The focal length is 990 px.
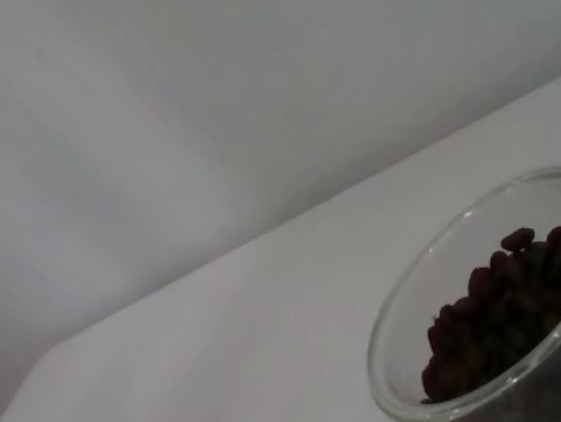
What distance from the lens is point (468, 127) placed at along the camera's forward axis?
0.538 m

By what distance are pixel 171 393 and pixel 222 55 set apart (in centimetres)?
21.2

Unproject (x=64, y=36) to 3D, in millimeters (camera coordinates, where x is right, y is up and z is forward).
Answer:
(-135, 109, 612)

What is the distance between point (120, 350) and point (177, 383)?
14.4 cm

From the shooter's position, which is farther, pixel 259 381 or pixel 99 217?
pixel 99 217

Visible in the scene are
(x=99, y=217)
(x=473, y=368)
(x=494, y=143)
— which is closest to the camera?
(x=473, y=368)

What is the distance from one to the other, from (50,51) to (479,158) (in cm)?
28.5

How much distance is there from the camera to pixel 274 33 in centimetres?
56.3

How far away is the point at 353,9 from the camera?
53.5cm

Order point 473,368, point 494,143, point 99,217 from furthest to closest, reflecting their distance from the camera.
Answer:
point 99,217
point 494,143
point 473,368

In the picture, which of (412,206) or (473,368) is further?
(412,206)

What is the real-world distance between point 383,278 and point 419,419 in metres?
0.245

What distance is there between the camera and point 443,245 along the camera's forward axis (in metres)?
0.309

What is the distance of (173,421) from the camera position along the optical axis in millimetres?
593

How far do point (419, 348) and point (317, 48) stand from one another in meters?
0.293

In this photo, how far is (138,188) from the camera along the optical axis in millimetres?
698

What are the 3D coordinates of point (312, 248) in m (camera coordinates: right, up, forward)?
(0.019, -0.023, 0.595)

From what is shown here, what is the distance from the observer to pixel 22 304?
85.2cm

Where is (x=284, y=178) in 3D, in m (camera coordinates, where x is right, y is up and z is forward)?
(0.003, 0.021, 0.647)

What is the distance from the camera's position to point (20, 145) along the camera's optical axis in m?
0.699

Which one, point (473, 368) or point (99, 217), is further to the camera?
point (99, 217)

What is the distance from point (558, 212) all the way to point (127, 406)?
17.34 inches

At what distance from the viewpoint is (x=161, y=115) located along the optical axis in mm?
638
